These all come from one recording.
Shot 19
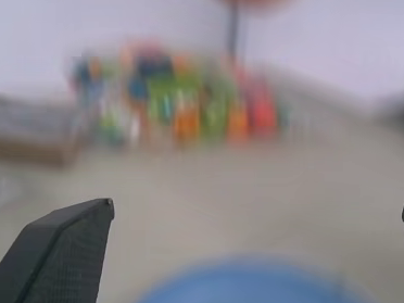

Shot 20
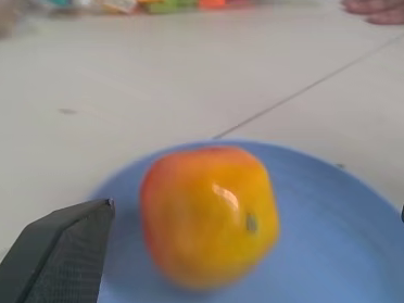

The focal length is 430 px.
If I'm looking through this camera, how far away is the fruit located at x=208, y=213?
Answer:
Somewhere near 18.0 cm.
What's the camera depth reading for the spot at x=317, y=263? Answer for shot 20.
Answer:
Close to 22.9 cm.
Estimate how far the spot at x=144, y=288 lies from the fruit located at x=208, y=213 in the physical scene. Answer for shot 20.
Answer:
Estimated: 5.7 cm.
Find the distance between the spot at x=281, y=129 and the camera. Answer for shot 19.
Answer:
It's roughly 63.3 cm from the lens.
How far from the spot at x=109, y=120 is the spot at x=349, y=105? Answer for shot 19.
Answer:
It's about 44.9 cm.
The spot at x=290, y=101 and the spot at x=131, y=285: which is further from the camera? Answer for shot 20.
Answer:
The spot at x=290, y=101 sits farther back.
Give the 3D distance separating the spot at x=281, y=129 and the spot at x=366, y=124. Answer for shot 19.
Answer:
Best guess: 17.9 cm.
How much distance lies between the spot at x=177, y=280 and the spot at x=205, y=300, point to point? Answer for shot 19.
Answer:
~2.6 cm
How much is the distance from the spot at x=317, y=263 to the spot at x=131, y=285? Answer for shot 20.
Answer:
10.1 cm
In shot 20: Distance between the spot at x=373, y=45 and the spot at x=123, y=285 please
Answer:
Best guess: 43.0 cm.
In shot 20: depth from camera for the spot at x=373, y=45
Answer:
50.6 cm or so.
